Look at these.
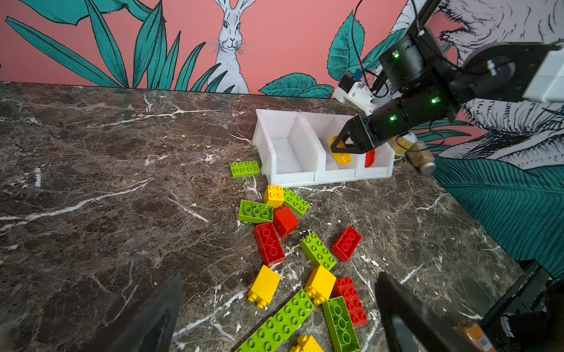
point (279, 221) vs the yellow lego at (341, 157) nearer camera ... point (279, 221)
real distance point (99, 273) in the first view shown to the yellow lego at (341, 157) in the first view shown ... 457 mm
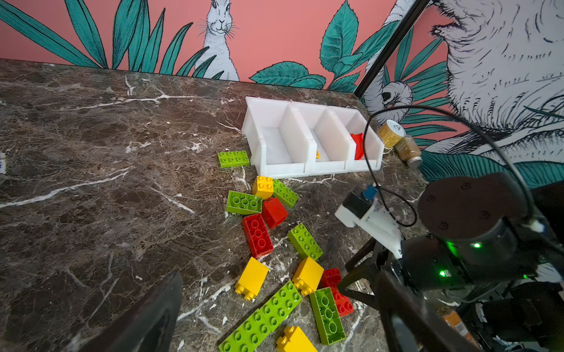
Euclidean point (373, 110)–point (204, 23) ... 750 mm
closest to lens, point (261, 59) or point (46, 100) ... point (46, 100)
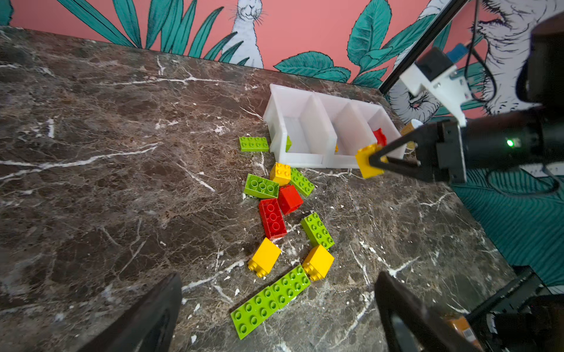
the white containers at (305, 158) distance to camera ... 423 mm
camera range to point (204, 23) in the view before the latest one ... 505 mm
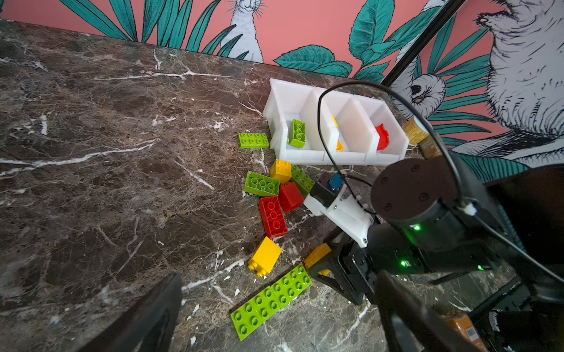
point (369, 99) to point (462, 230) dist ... 474 mm
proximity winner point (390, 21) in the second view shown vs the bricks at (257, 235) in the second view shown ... the bricks at (257, 235) in the second view shown
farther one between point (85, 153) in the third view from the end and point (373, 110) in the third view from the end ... point (373, 110) in the third view from the end
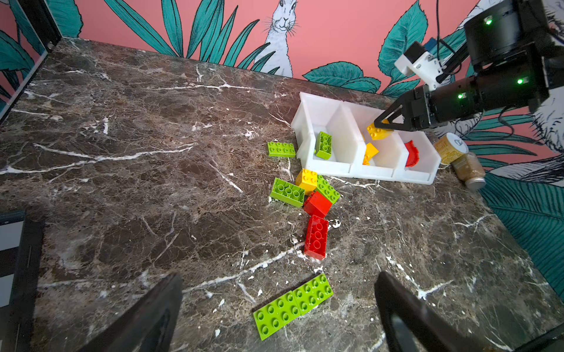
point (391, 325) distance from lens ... 83 mm
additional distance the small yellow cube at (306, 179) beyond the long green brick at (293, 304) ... 91 mm
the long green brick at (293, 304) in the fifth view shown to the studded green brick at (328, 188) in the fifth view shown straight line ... 216 mm
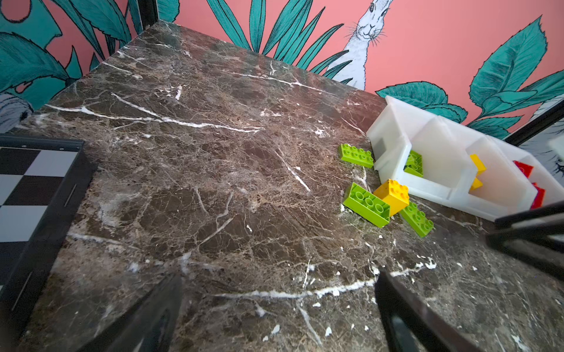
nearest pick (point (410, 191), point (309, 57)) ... point (410, 191)
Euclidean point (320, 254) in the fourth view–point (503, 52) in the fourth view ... 775 mm
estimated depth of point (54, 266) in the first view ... 257 mm
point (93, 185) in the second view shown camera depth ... 310 mm
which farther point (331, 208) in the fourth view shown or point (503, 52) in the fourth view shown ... point (503, 52) in the fourth view shown
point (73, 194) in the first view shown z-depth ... 316 mm
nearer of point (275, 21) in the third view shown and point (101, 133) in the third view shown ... point (101, 133) in the third view shown
